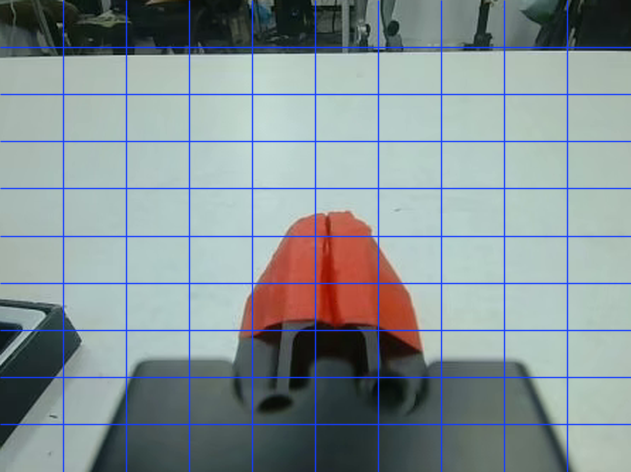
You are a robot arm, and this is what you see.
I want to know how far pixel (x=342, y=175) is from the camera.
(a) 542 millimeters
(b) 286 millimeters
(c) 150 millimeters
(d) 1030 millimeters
(b) 286 millimeters
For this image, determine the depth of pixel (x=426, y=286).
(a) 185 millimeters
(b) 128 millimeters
(a) 185 millimeters
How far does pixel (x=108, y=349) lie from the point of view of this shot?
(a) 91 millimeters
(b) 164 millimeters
(b) 164 millimeters
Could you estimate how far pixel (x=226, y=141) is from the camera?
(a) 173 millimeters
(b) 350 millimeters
(b) 350 millimeters
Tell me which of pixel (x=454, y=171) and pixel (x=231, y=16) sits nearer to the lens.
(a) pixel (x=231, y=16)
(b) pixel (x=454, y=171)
(b) pixel (x=454, y=171)
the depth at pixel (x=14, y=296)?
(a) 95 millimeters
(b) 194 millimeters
(b) 194 millimeters
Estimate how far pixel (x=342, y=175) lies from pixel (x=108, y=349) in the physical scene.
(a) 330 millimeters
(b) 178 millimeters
(b) 178 millimeters
